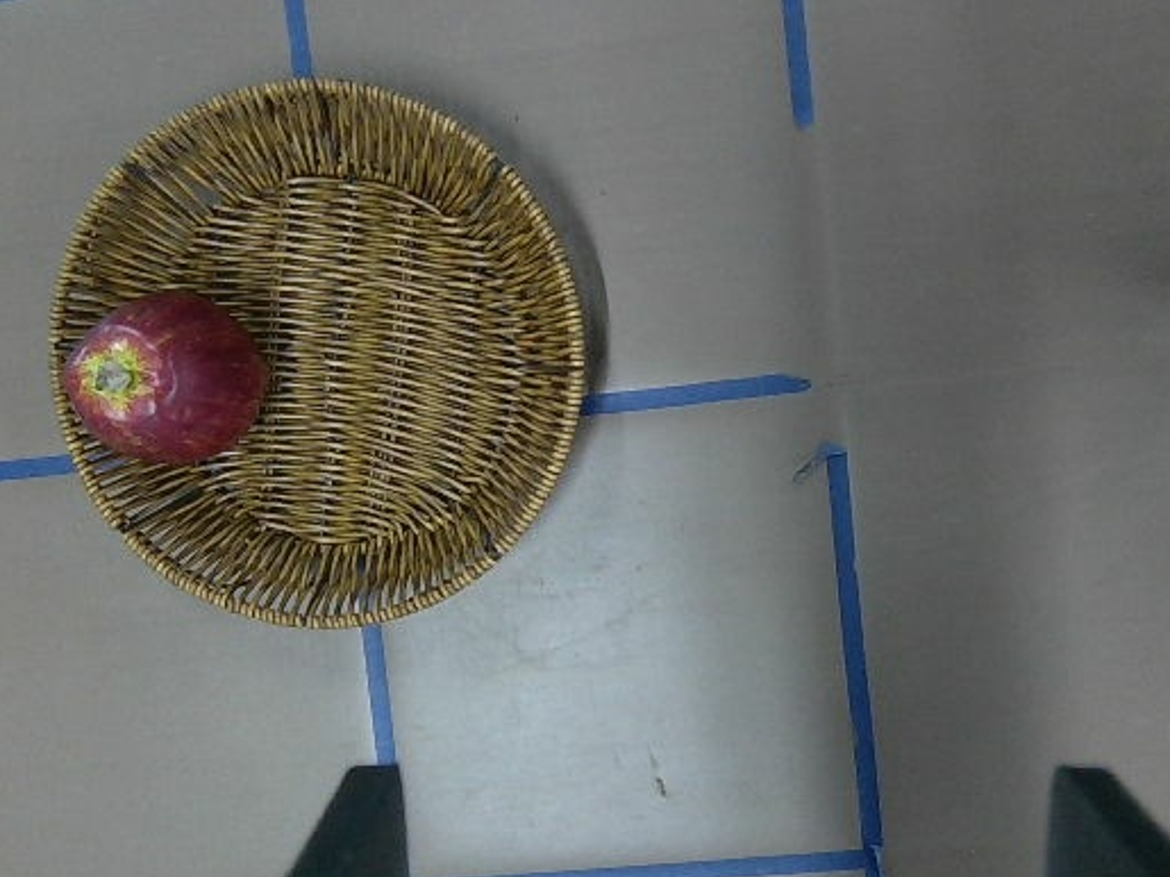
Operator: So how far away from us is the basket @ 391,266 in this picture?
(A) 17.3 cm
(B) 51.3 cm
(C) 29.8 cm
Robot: (B)
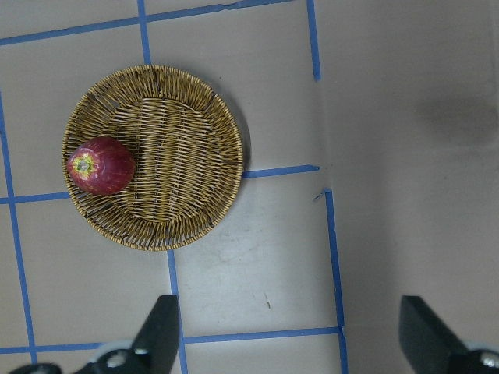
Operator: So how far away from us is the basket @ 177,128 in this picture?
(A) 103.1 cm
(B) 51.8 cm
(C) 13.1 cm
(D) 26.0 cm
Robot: (B)
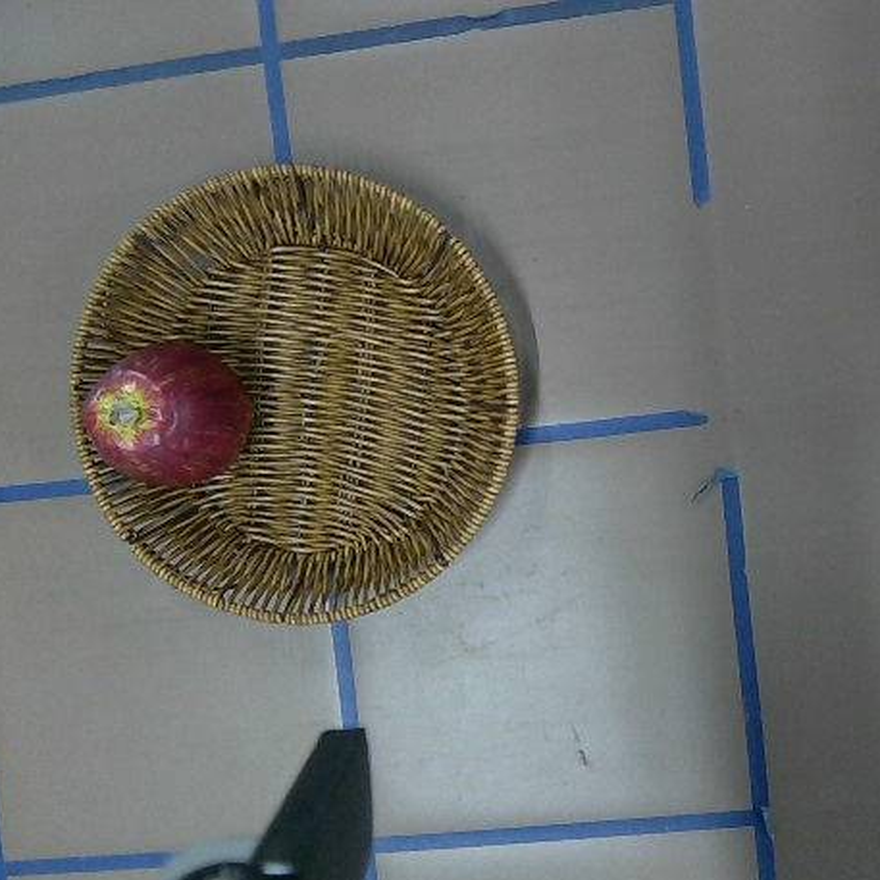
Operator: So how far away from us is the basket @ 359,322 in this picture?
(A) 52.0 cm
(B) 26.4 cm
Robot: (A)
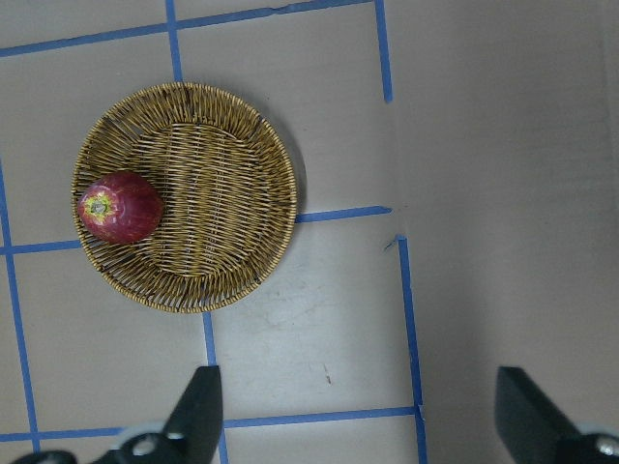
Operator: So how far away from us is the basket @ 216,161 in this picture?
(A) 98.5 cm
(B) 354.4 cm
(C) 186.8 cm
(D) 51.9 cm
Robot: (D)
